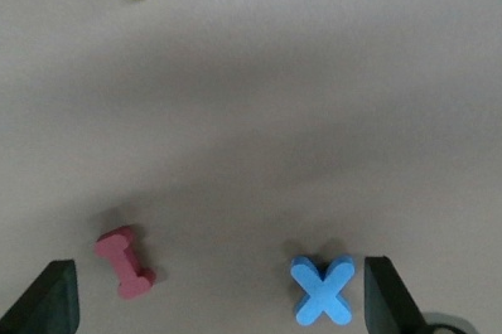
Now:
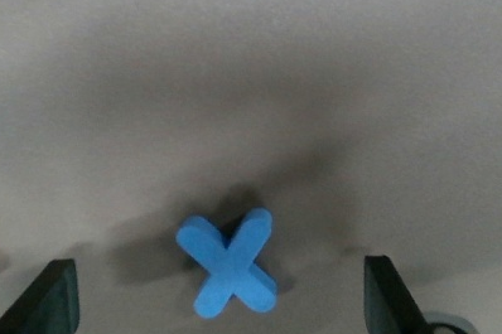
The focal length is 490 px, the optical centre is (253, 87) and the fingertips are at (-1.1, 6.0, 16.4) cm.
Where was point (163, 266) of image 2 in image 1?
[274, 288]
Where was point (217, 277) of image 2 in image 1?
[314, 299]
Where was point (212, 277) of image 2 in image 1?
[310, 299]
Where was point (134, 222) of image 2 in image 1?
[257, 256]
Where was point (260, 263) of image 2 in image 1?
[343, 291]
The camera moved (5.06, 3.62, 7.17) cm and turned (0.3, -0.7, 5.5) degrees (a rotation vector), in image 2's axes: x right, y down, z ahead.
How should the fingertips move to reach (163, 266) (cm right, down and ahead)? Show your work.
Same point in image 1: (274, 288)
Lens distortion: small
Corrected for the turn = (274, 288) rotated by (-0.3, 0.7, -5.5) degrees = (299, 288)
Shift in x = 299 - 163 = 136 px
Pixels from centre = 299 - 253 = 46 px
Depth = (focal length * move right - pixels from centre * move ahead) / shift = (490 * 5.06 - 46 * 7.17) / 136 = (2479.4 - 329.82) / 136 = 2149.58 / 136 = 15.8 cm
Right of the camera = (x - centre x) * depth / focal length = (163 - 253) * 15.8 / 490 = -2.9 cm
Down from the camera = (y - centre y) * depth / focal length = (266 - 87) * 15.8 / 490 = 5.8 cm
From the fingertips = (right, down, depth) - fingertips = (-2.9, 5.8, 15.8) - (-1.1, 6.0, 16.4) = (-1.8, -0.2, -0.6) cm
Between the fingers? yes
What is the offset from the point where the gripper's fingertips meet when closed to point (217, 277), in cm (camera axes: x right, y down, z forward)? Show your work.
Same point in image 1: (314, 299)
Lens distortion: small
Corrected for the turn = (314, 299) rotated by (-0.3, 0.7, -5.5) degrees = (340, 295)
Shift in x = 340 - 217 = 123 px
Pixels from centre = 340 - 253 = 87 px
Depth = (focal length * move right - pixels from centre * move ahead) / shift = (490 * 5.06 - 87 * 7.17) / 123 = (2479.4 - 623.79) / 123 = 1855.61 / 123 = 15.1 cm
Right of the camera = (x - centre x) * depth / focal length = (217 - 253) * 15.1 / 490 = -1.1 cm
Down from the camera = (y - centre y) * depth / focal length = (277 - 87) * 15.1 / 490 = 5.9 cm
From the fingertips = (right, down, depth) - fingertips = (-1.1, 5.9, 15.1) - (-1.1, 6.0, 16.4) = (0.0, -0.1, -1.3) cm
Between the fingers? yes
